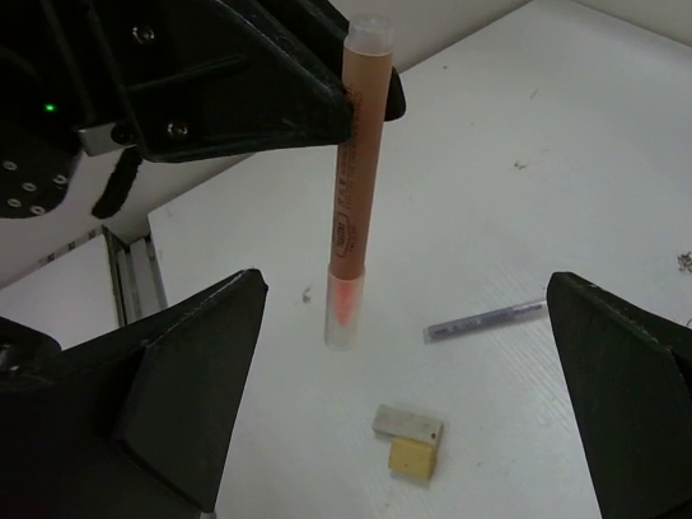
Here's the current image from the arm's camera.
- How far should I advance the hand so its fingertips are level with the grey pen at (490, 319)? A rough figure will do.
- The remaining forward travel before the fingers are even with the grey pen at (490, 319) is 13cm.
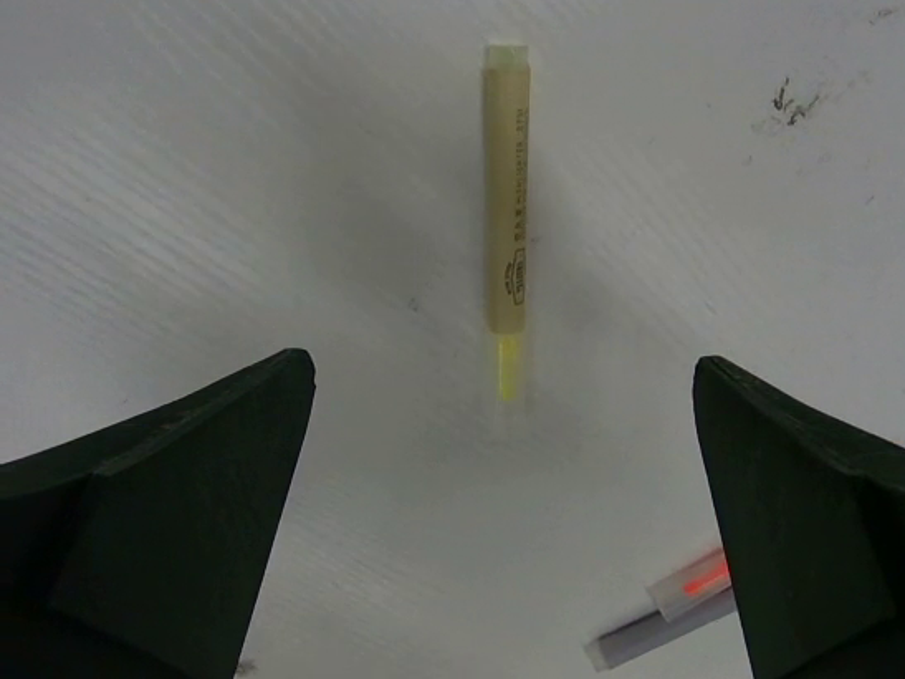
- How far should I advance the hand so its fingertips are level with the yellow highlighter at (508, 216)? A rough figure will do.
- The remaining forward travel before the fingers are even with the yellow highlighter at (508, 216) is 5cm.
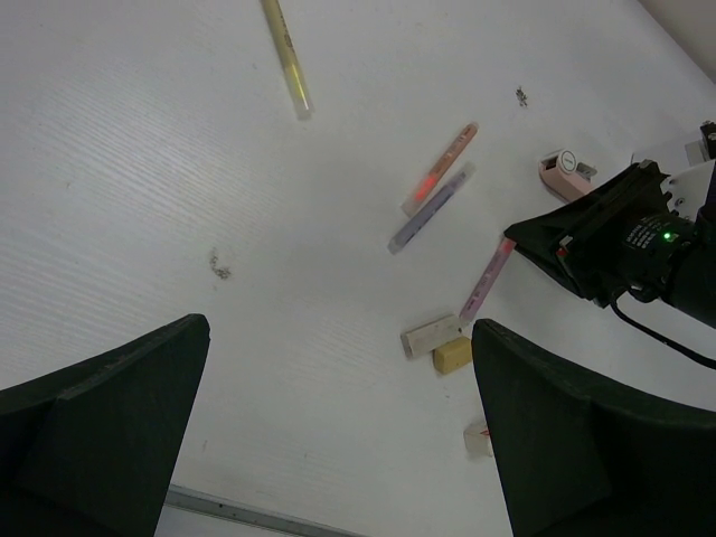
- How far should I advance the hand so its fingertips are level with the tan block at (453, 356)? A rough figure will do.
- The remaining forward travel before the fingers are even with the tan block at (453, 356) is 10cm.
